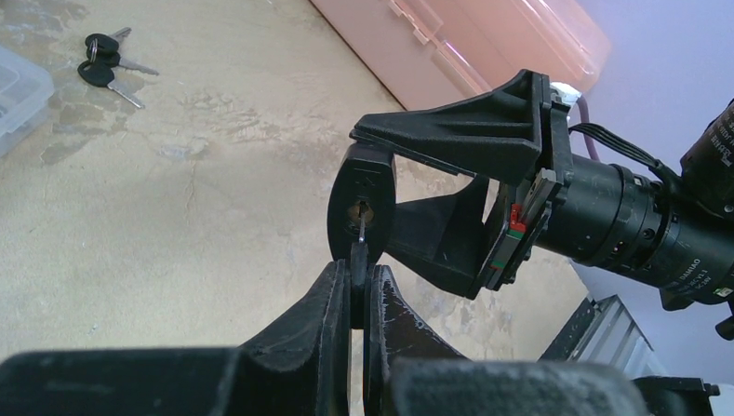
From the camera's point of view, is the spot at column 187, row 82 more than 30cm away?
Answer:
yes
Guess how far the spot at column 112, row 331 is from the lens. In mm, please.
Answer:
approx. 265mm
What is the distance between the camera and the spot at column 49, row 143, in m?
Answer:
approx. 0.300m
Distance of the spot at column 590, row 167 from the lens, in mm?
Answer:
approx. 204mm
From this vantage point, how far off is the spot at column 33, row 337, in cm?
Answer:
approx. 24.4cm
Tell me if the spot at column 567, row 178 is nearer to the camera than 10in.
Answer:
yes
